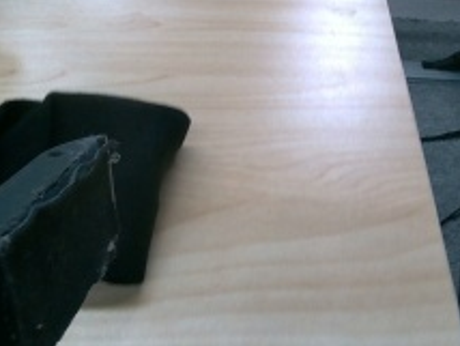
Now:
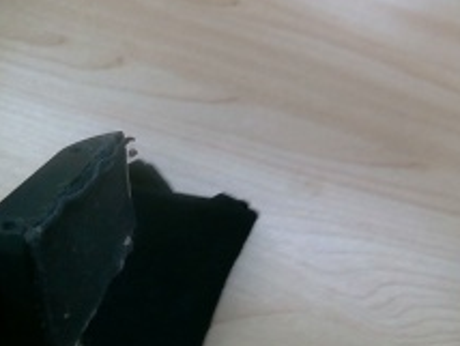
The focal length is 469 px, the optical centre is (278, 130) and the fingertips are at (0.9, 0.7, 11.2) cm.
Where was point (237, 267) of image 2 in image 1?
[185, 180]
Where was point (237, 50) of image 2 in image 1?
[163, 49]
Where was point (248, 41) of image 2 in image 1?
[172, 43]
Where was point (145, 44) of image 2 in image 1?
[83, 60]
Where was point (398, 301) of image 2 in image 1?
[352, 176]
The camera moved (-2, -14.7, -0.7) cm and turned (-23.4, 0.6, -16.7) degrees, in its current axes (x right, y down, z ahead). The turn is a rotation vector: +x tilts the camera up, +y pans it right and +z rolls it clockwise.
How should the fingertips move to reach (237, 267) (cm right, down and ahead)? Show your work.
Same point in image 1: (185, 180)
Lens distortion: small
Corrected for the turn = (185, 180) rotated by (23.4, -0.6, 16.7) degrees = (193, -46)
Shift in y = -46 - 267 = -313 px
Pixels from centre = -46 - 130 = -176 px
Depth = (focal length · move down - pixels from centre · move ahead) / shift = (469 · (-14.7) - (-176) · (-0.7)) / (-313) = (-6894.3 - 123.2) / (-313) = -7017.5 / (-313) = 22.4 cm
Right of the camera = (x - centre x) · depth / focal length = (237 - 278) · 22.4 / 469 = -2.0 cm
Down from the camera = (y - centre y) · depth / focal length = (267 - 130) · 22.4 / 469 = 6.5 cm
From the fingertips = (right, down, depth) - fingertips = (-2.0, 6.5, 22.4) - (0.9, 0.7, 11.2) = (-2.9, 5.8, 11.2) cm
Would closing now pinch that exact spot? no
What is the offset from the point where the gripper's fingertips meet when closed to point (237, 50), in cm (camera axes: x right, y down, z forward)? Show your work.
Same point in image 1: (163, 49)
Lens distortion: small
Corrected for the turn = (163, 49) rotated by (23.4, -0.6, 16.7) degrees = (200, -214)
Shift in y = -214 - 50 = -264 px
Pixels from centre = -214 - 130 = -344 px
Depth = (focal length · move down - pixels from centre · move ahead) / shift = (469 · (-14.7) - (-344) · (-0.7)) / (-264) = (-6894.3 - 240.8) / (-264) = -7135.1 / (-264) = 27.0 cm
Right of the camera = (x - centre x) · depth / focal length = (237 - 278) · 27.0 / 469 = -2.4 cm
Down from the camera = (y - centre y) · depth / focal length = (50 - 130) · 27.0 / 469 = -4.6 cm
From the fingertips = (right, down, depth) - fingertips = (-2.4, -4.6, 27.0) - (0.9, 0.7, 11.2) = (-3.3, -5.3, 15.8) cm
Would closing now pinch that exact spot? no
